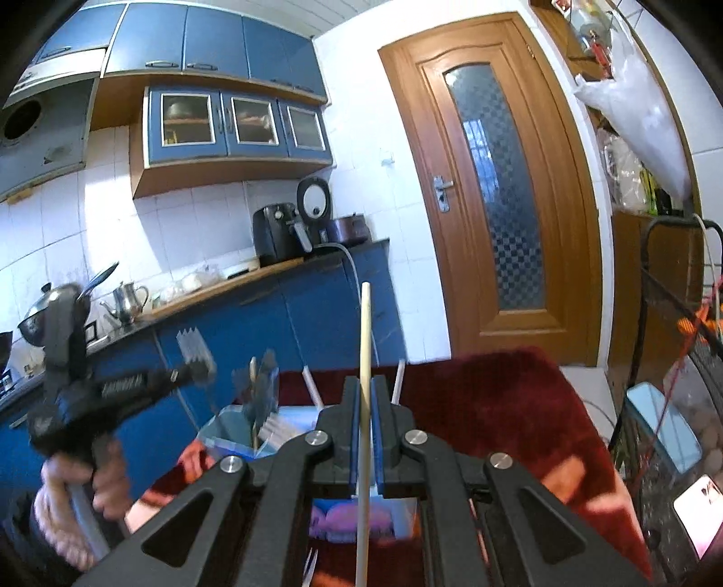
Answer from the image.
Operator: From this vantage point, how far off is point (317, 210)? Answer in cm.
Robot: Close to 151 cm.
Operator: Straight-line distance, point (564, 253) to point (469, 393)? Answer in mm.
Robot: They're about 1091 mm apart.
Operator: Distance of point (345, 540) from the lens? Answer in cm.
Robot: Depth: 19 cm.
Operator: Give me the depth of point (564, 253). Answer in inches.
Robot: Somewhere near 40 in.
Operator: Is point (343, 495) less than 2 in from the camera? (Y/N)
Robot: N
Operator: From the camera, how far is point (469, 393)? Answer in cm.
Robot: About 36 cm from the camera.
